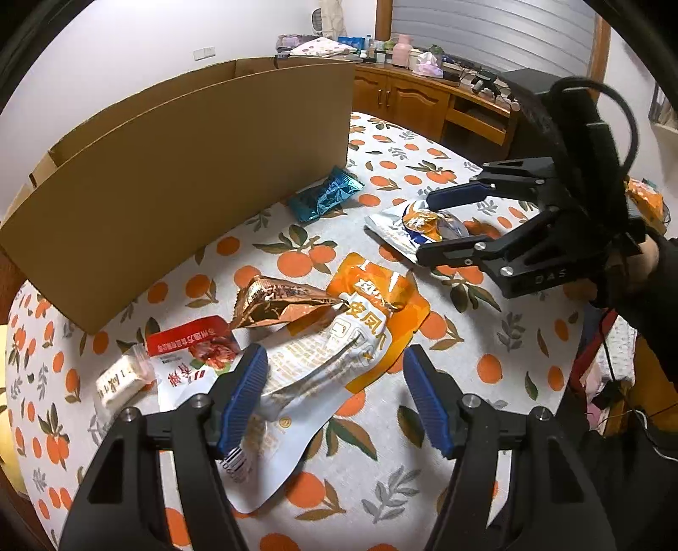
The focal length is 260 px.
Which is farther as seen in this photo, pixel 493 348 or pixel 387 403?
pixel 493 348

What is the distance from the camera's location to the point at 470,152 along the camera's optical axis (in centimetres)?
124.3

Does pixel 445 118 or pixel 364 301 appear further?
pixel 445 118

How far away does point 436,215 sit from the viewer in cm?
20.7

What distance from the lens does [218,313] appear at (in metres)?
0.162

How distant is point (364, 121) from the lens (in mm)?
376

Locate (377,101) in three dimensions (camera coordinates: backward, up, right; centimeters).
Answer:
(-125.2, 105.9, 23.6)

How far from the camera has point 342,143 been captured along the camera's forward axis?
0.240 m

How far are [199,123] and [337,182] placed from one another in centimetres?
13.0

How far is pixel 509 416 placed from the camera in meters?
0.067

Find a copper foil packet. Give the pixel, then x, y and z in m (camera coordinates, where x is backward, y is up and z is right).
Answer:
(280, 301), at (-0.128, -0.010, -0.028)

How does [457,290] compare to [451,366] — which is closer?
[451,366]

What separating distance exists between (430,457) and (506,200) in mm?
297

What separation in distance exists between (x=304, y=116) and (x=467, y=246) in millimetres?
160

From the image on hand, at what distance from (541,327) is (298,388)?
192mm

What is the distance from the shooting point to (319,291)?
0.470 ft

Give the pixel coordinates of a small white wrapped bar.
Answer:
(117, 382)

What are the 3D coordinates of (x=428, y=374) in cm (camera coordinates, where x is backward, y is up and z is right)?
(-9.2, -3.6, 3.5)

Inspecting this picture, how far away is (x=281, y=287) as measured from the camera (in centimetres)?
13.2
